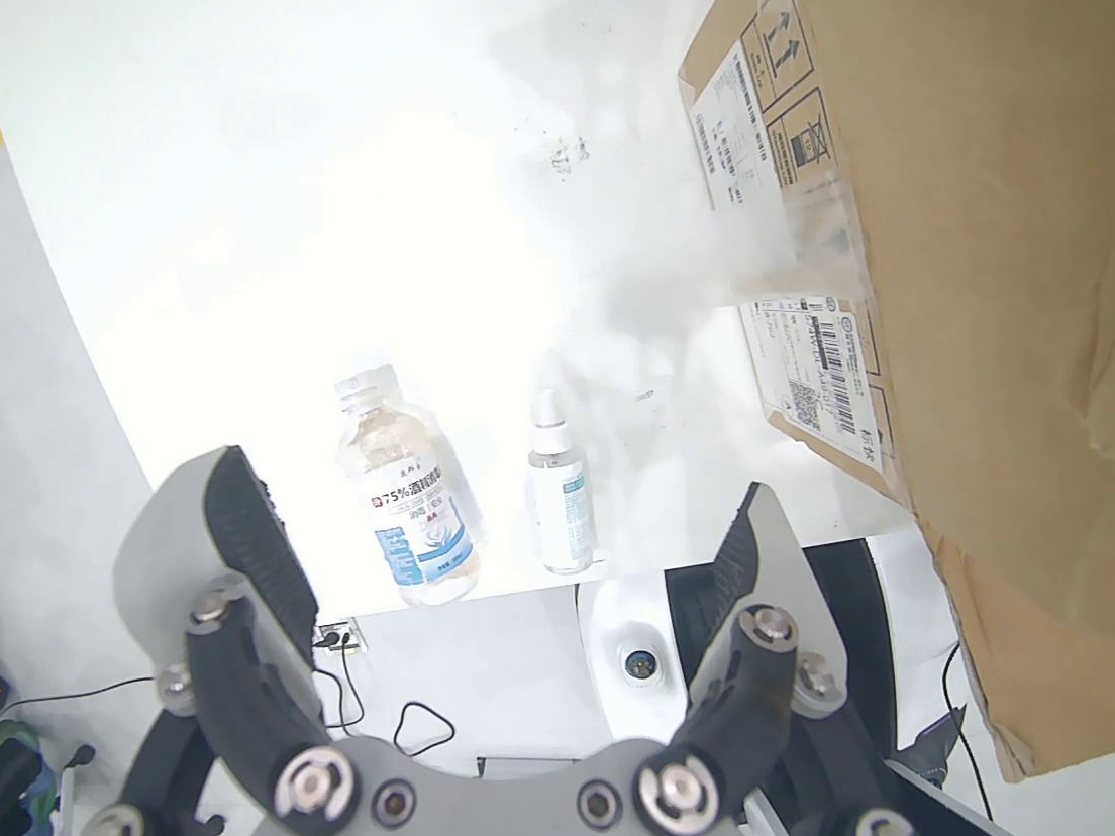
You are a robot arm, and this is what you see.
Q1. How wide is the spray bottle where the fingers would close on it in m? Format: JSON
A1. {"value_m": 0.038}

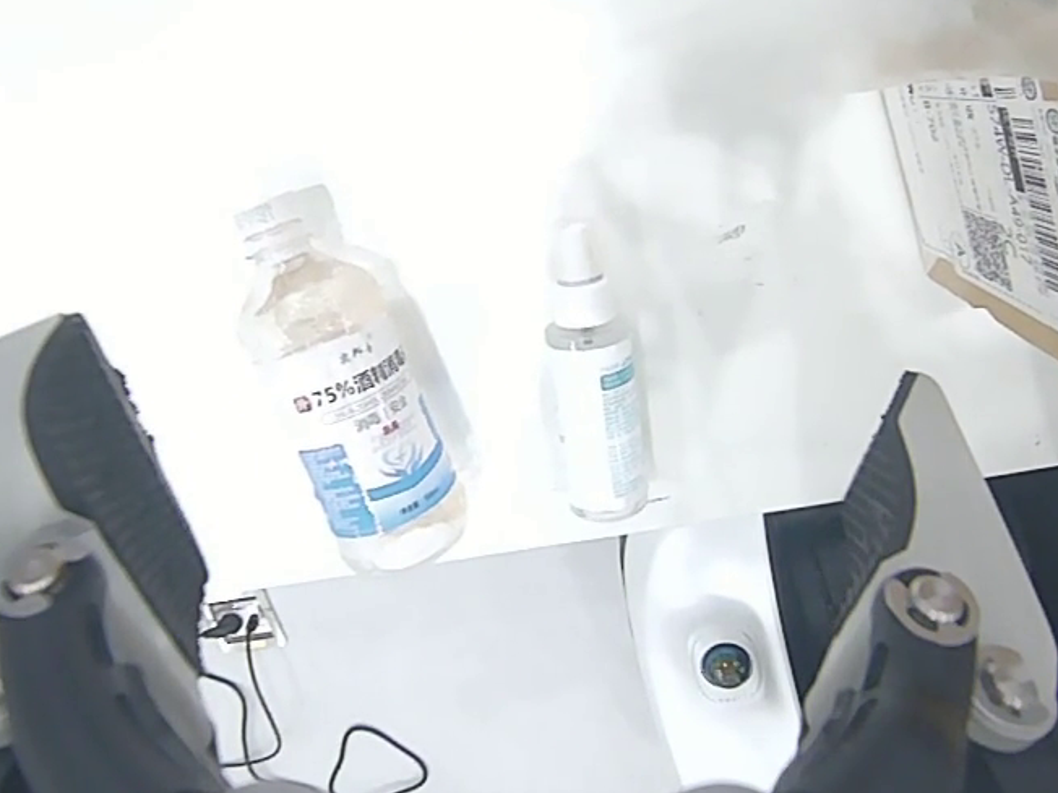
Q2. How wide is the slim spray bottle where the fingers would close on it in m? Format: JSON
A2. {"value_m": 0.044}

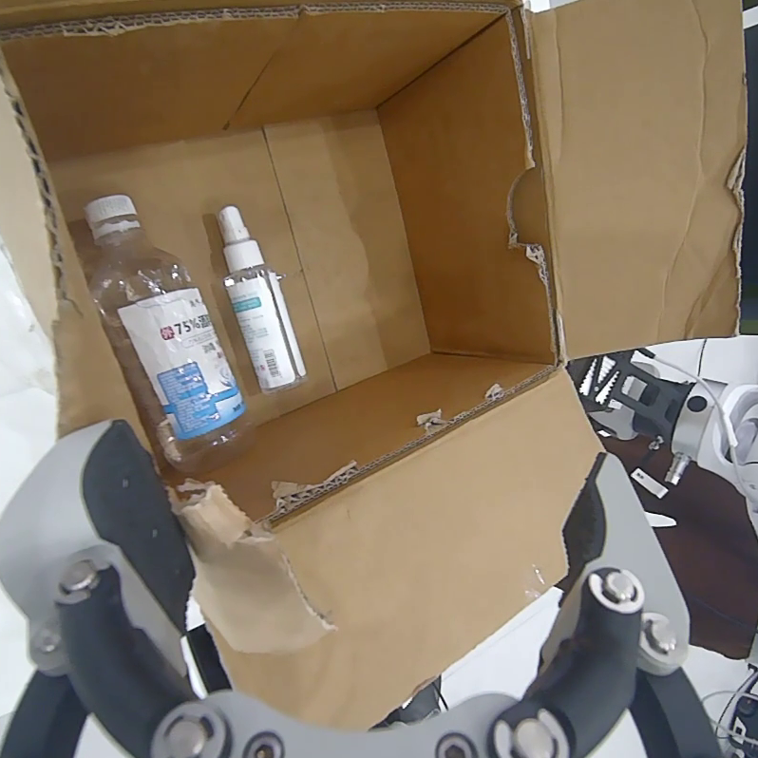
Q3. How wide is the slim white spray bottle where the fingers would close on it in m? Format: JSON
A3. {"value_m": 0.038}

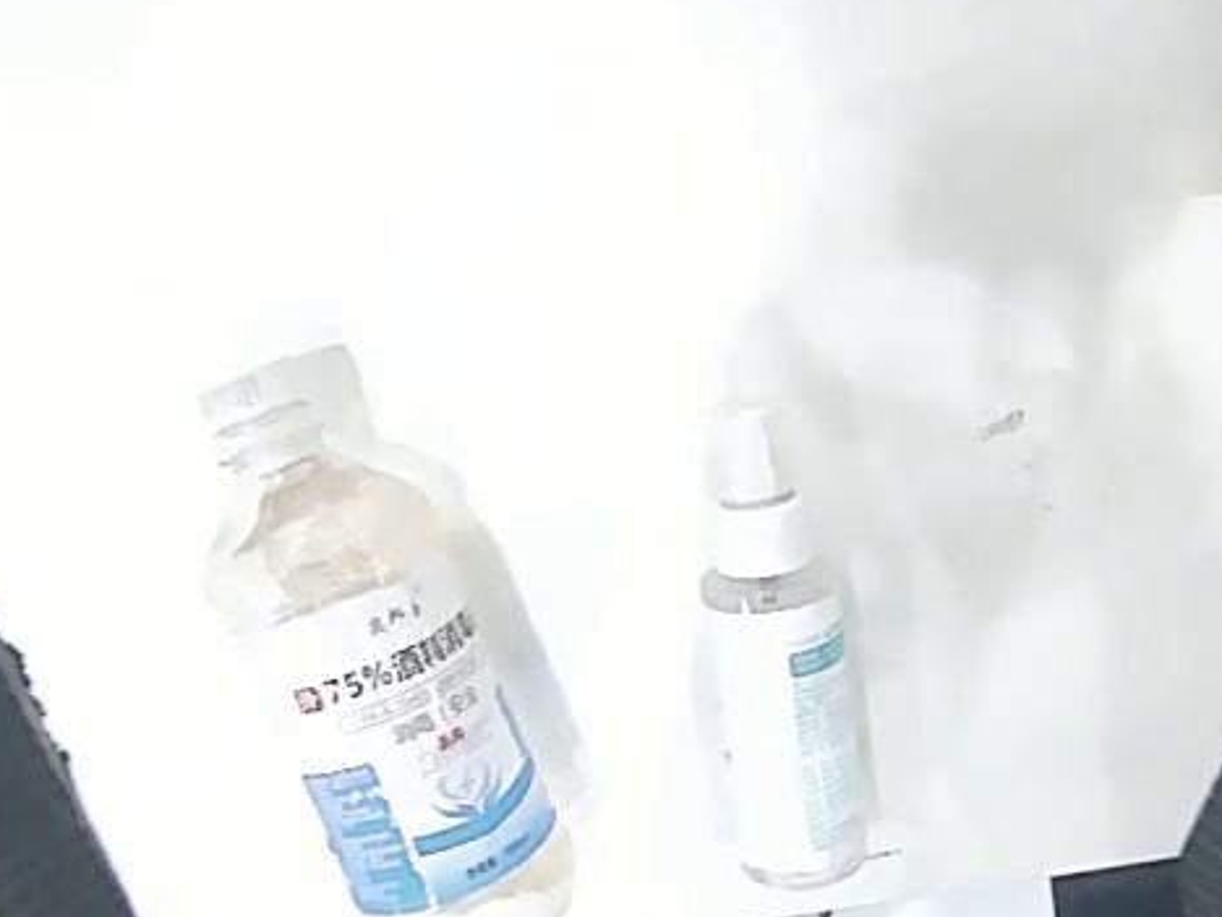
Q4. How wide is the small white spray bottle where the fingers would close on it in m? Format: JSON
A4. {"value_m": 0.038}

